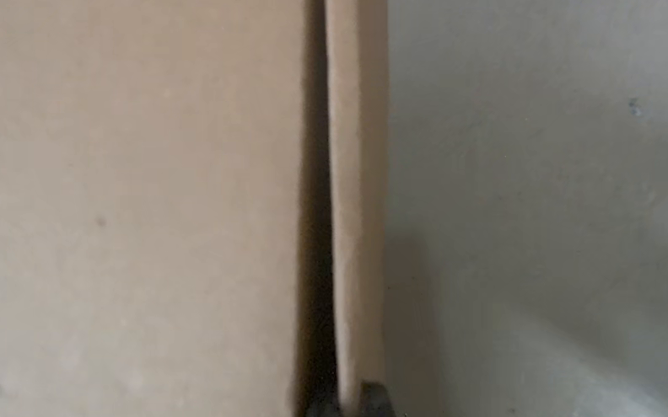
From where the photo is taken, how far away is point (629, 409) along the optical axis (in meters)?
0.142

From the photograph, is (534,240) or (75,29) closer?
(75,29)

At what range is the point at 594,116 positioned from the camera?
0.143m

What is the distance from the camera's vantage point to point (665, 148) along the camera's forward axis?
133 millimetres

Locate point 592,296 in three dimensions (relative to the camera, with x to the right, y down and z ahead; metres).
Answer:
(0.065, 0.019, 0.146)

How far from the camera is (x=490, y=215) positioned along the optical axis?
16.3 centimetres

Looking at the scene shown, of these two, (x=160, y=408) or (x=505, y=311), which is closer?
(x=160, y=408)

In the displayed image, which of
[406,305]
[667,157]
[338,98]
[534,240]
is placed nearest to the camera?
[338,98]

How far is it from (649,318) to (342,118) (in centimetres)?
9.4

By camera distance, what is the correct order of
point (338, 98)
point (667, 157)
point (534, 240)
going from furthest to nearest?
1. point (534, 240)
2. point (667, 157)
3. point (338, 98)

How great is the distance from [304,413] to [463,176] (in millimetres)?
91

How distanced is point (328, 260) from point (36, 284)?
0.174ft

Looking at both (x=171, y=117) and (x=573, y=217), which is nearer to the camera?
(x=171, y=117)

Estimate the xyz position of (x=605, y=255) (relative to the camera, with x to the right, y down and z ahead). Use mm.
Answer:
(67, 10, 143)

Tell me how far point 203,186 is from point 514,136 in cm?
9.5

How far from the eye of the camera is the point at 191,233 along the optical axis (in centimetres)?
9.8

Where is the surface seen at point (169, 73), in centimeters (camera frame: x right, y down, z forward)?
(-2.8, -2.2, 9.7)

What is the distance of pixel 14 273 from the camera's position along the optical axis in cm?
10.8

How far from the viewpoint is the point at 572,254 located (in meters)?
0.148

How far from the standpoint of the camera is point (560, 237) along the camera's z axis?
0.150 m

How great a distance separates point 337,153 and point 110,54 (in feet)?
0.147

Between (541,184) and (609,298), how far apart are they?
3.0 centimetres

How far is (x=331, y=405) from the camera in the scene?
94 millimetres
